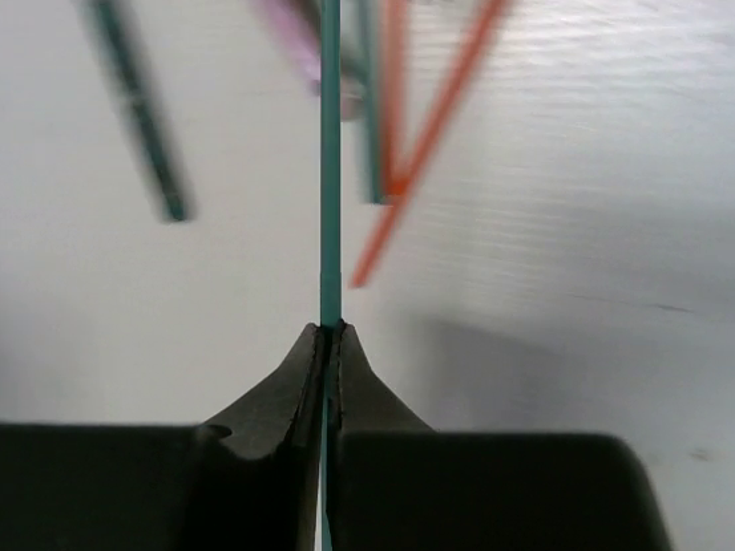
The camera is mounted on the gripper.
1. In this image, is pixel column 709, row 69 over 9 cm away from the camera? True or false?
True.
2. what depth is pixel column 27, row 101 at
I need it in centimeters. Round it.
Roughly 29 cm from the viewpoint.
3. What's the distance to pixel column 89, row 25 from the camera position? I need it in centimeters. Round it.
About 26 cm from the camera.
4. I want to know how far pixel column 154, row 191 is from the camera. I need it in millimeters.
263 mm or so.
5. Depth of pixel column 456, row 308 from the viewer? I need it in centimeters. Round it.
The camera is 21 cm from pixel column 456, row 308.
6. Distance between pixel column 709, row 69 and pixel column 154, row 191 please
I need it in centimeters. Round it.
It comes to 24 cm.
